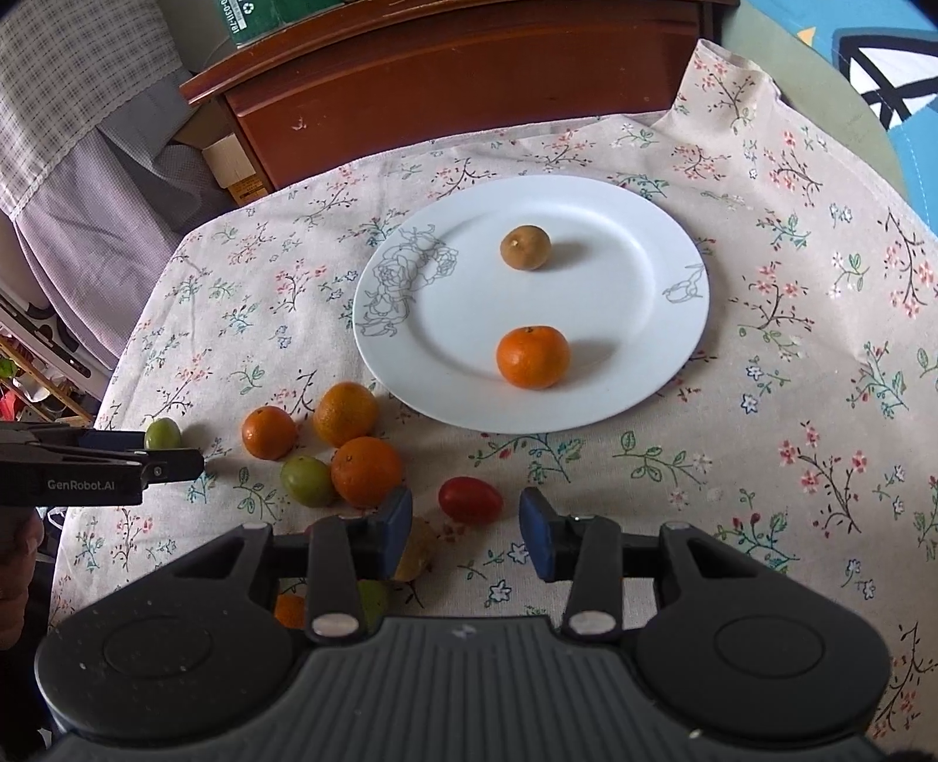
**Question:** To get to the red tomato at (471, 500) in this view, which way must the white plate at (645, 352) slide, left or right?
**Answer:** left

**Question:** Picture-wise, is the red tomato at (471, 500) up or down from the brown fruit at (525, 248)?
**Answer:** down

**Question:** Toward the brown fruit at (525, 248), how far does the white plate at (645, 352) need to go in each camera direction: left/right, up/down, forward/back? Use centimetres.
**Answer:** 5.4 to the left, then 6.1 up, then 3.4 forward

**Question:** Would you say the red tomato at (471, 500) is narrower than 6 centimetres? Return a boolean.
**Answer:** True

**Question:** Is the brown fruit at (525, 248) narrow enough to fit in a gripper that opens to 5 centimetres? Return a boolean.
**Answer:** True

